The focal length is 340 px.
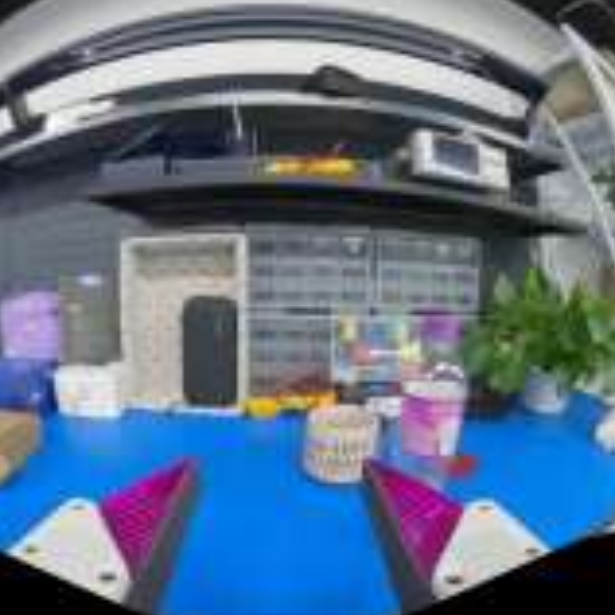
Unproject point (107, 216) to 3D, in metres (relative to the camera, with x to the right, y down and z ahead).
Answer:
(-0.548, -0.265, 0.806)

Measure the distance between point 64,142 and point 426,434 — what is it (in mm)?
971

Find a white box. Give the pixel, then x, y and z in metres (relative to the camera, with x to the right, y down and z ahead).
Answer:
(91, 391), at (-0.410, 0.156, 0.542)

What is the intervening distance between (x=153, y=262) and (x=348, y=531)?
61.3cm

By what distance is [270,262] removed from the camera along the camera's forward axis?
708 mm

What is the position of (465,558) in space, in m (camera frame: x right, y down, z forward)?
(0.045, 0.066, 0.065)

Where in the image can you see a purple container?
(33,328)

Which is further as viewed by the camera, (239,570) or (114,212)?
(114,212)

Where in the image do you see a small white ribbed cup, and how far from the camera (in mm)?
(340, 441), 385 mm

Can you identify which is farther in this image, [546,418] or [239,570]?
[546,418]

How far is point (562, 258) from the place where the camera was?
0.976 m

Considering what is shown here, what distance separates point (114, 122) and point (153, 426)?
0.680m

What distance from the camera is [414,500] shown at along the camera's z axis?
0.111 m

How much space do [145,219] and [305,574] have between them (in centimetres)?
86.8

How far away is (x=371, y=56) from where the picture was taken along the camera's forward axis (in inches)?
33.75

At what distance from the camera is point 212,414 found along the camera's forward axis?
0.623 m

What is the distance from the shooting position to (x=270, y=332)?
0.722 m

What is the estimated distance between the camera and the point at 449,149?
1.792 feet

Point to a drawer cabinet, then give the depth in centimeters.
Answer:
[309,305], 72.7 centimeters

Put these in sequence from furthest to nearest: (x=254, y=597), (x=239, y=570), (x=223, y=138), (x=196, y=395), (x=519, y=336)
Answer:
(x=223, y=138)
(x=196, y=395)
(x=519, y=336)
(x=239, y=570)
(x=254, y=597)

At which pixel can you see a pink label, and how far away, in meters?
(430, 414), 0.260 meters

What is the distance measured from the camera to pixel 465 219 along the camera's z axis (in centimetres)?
85.5

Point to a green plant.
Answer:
(554,332)
